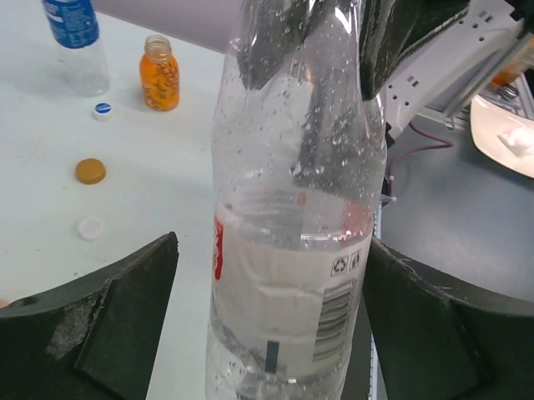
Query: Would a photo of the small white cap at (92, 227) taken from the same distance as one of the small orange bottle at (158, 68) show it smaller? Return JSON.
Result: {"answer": "yes"}
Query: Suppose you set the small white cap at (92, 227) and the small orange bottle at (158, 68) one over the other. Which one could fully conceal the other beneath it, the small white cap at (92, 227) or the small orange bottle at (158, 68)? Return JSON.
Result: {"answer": "the small orange bottle"}
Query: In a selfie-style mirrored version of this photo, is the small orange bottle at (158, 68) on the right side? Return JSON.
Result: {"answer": "yes"}
